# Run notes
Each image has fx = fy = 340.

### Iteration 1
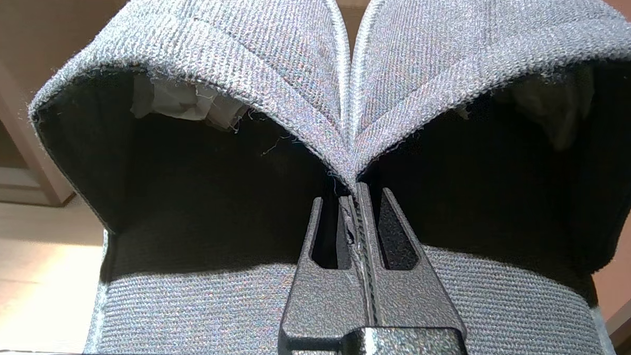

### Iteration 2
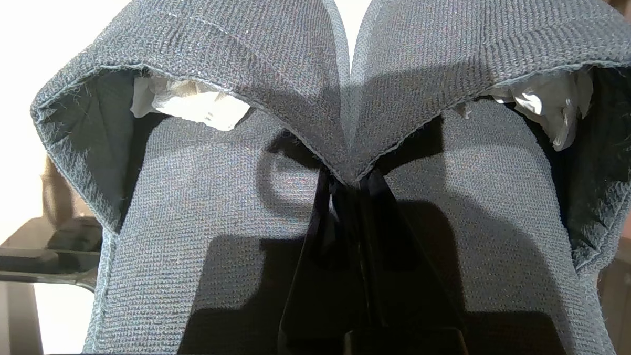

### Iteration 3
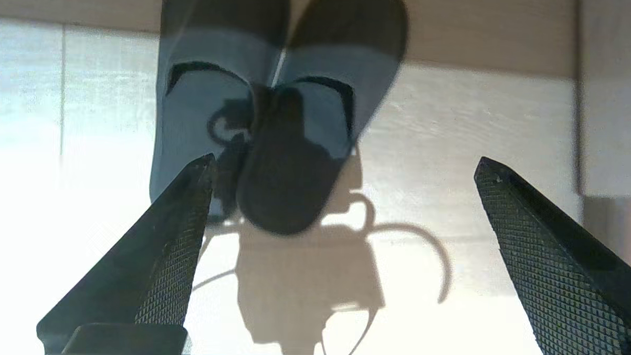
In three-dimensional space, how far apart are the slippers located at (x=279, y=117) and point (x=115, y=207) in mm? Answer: 162
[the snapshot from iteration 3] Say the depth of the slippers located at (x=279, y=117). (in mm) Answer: 304
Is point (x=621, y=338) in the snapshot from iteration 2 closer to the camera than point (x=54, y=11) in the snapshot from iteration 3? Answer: No.
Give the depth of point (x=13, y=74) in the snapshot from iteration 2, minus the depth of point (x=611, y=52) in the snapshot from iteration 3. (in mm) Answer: 152
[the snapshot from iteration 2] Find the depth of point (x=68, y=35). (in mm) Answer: 510
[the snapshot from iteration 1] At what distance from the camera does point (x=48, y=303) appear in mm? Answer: 799
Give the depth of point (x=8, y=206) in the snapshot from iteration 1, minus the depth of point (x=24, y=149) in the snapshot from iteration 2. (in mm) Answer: 493
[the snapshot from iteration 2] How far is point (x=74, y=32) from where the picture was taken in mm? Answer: 509
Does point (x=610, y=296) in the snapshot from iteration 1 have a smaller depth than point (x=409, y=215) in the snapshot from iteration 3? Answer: No.
